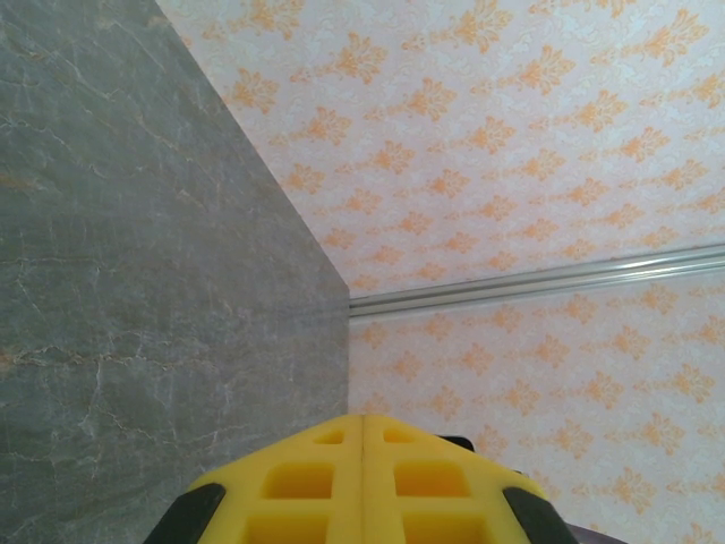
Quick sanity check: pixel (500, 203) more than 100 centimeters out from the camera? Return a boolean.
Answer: False
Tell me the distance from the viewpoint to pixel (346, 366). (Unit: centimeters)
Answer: 76.5 centimeters.
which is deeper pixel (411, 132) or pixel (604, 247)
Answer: Pixel (604, 247).
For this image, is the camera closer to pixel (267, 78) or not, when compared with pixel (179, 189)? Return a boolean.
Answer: False
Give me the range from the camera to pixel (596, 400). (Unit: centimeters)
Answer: 68.0 centimeters.
